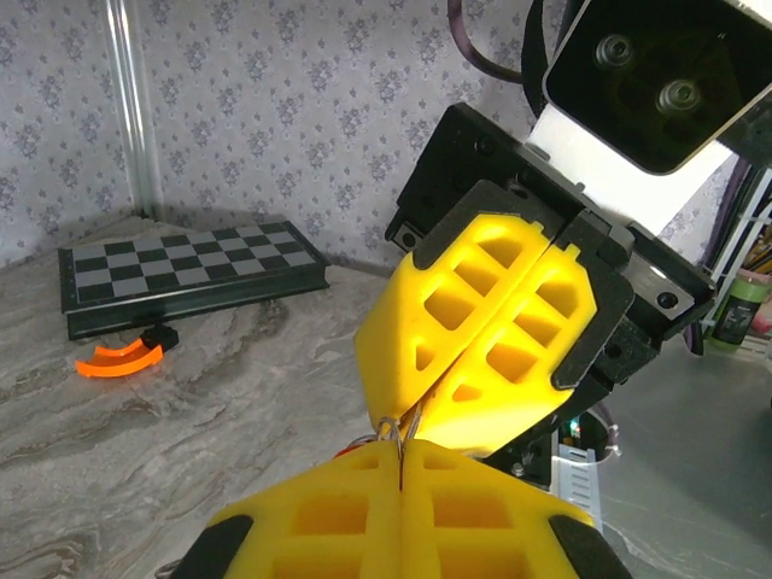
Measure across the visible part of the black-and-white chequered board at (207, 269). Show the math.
Actual span ≈ 35.2 cm
Opposite edges: (61, 287), (321, 256)
Span in pixels = √((321 - 61)² + (287 - 256)²) = 262 px
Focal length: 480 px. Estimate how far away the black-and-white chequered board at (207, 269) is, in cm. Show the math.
Distance = focal length · actual span / span in pixels = 480 · 35.2 / 262 = 64.5 cm
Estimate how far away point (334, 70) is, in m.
0.751
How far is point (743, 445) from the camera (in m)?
0.553
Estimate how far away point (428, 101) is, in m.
0.732
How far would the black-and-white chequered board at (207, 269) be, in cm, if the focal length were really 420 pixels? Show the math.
Distance = focal length · actual span / span in pixels = 420 · 35.2 / 262 = 56.4 cm
